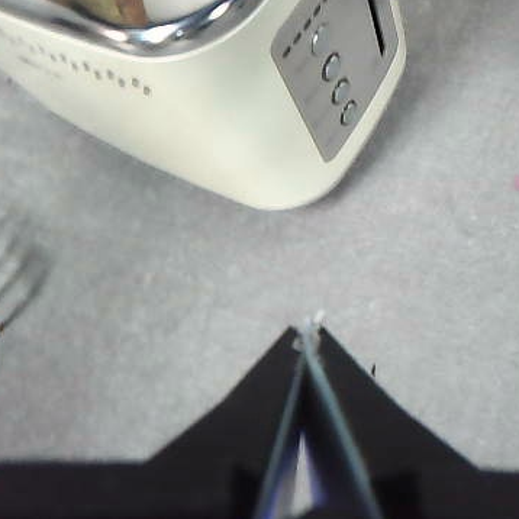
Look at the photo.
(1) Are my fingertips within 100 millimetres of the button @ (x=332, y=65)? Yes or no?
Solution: No
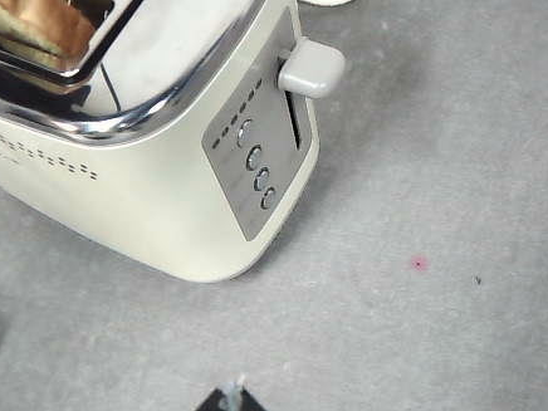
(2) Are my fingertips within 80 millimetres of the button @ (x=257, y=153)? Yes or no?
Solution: No
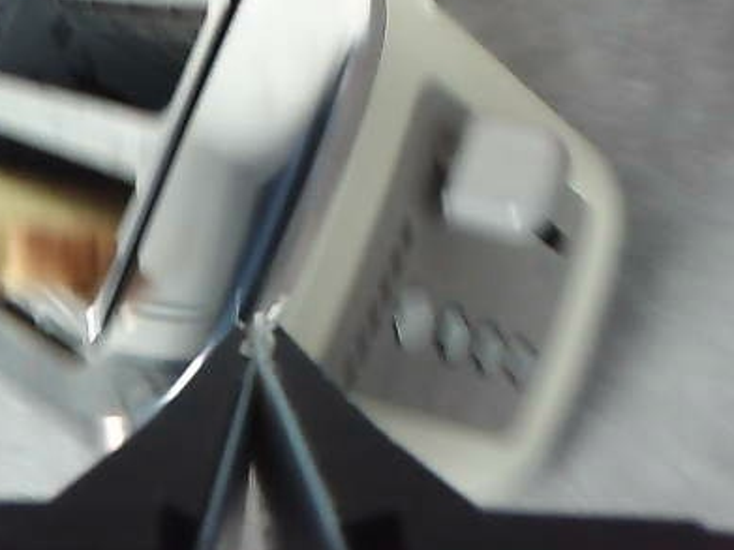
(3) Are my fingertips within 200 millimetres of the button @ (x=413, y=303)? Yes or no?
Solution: Yes
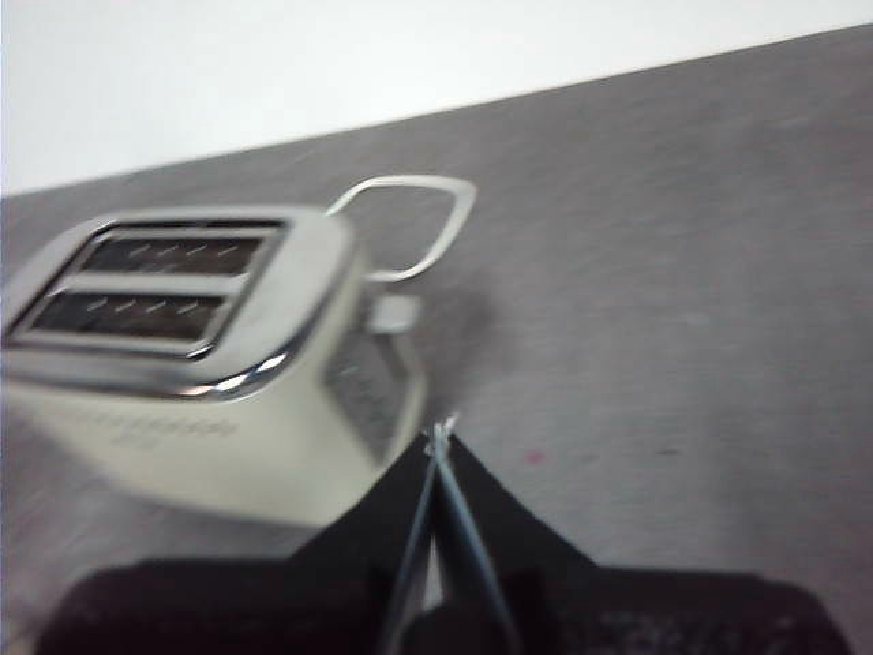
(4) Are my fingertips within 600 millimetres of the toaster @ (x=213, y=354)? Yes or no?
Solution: Yes
